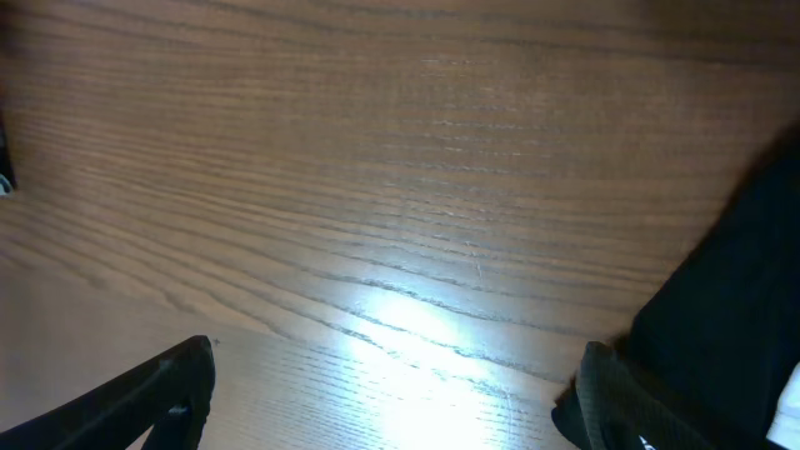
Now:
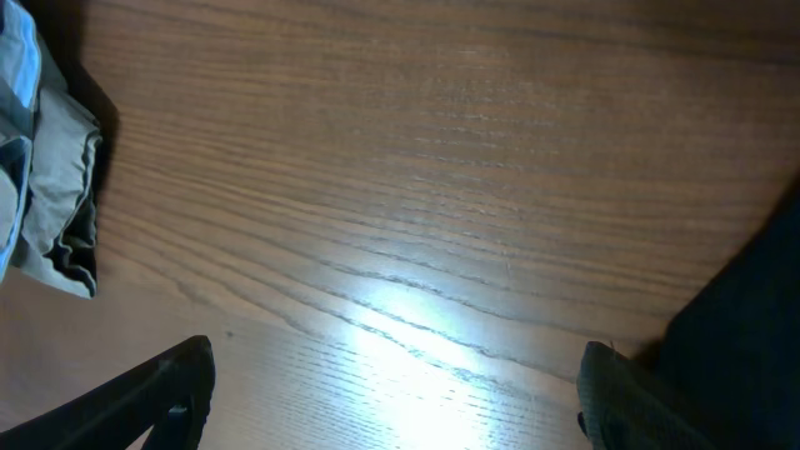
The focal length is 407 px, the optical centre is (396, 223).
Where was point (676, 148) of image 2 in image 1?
[632, 146]
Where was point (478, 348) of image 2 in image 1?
[453, 348]
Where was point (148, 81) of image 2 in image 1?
[130, 98]
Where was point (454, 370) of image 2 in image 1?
[431, 370]
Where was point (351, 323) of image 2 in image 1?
[332, 327]
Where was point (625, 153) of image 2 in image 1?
[584, 153]
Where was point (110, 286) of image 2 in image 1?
[100, 298]
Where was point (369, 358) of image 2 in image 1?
[350, 360]
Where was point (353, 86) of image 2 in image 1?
[323, 97]
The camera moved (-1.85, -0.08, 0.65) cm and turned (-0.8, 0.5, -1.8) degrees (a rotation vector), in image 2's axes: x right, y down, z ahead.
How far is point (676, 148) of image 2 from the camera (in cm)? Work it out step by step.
Same point in image 1: (632, 146)
Lens distortion: small
Corrected for the turn = (632, 146) rotated by (0.8, -0.5, 1.8) degrees = (630, 148)
Shift in x = 630 - 676 = -46 px
Pixels from centre = 630 - 396 = 234 px
Depth = (focal length * move right - pixels from centre * move ahead) / shift = (407 * (-1.85) - 234 * 0.65) / (-46) = (-752.95 - 152.1) / (-46) = -905.05 / (-46) = 19.7 cm
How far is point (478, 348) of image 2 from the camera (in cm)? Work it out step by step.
Same point in image 1: (453, 348)
Lens distortion: small
Corrected for the turn = (453, 348) rotated by (0.8, -0.5, 1.8) degrees = (445, 343)
Shift in x = 445 - 478 = -33 px
Pixels from centre = 445 - 396 = 49 px
Depth = (focal length * move right - pixels from centre * move ahead) / shift = (407 * (-1.85) - 49 * 0.65) / (-33) = (-752.95 - 31.85) / (-33) = -784.8 / (-33) = 23.8 cm
